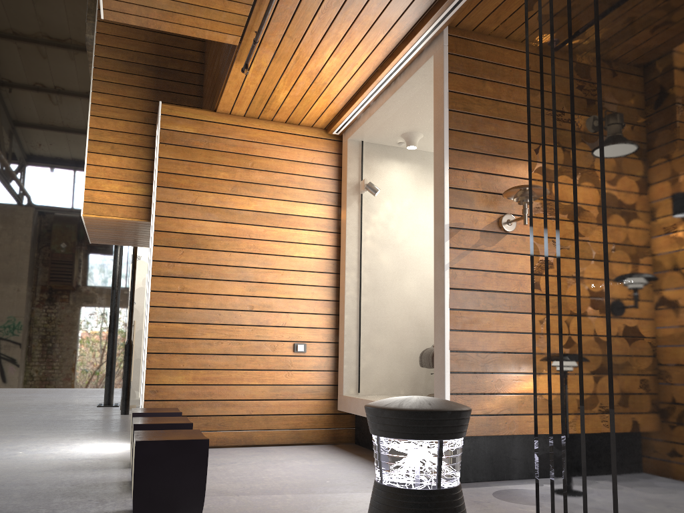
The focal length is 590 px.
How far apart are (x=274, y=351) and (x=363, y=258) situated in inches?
47.7

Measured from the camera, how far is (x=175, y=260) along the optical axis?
5.24 meters

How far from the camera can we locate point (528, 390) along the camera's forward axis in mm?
3927

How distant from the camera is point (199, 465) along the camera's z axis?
9.39 feet

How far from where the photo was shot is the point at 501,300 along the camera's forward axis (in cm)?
393

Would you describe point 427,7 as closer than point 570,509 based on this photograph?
No

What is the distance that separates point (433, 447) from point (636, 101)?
87cm

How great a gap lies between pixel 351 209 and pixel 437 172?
1780mm

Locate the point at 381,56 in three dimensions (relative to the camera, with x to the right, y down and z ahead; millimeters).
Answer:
(300, -1731, 4459)

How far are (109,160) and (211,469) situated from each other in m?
3.70

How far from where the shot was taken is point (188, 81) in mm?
6660

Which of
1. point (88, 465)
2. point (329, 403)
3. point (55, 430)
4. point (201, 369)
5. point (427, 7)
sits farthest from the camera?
point (55, 430)

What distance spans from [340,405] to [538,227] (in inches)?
171

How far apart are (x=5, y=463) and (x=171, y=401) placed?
1.30 metres

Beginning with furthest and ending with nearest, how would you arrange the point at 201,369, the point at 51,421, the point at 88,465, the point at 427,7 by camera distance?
the point at 51,421, the point at 201,369, the point at 88,465, the point at 427,7

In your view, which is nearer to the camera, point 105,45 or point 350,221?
point 350,221

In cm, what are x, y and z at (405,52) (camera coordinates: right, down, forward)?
(46, -169, 427)

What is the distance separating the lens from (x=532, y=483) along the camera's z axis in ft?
12.8

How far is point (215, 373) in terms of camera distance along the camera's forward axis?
17.2ft

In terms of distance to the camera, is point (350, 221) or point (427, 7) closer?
point (427, 7)

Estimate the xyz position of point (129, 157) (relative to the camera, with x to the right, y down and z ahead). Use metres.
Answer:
(-2.28, -1.37, 6.35)

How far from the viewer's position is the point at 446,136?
3930mm

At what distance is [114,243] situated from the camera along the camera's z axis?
758 cm
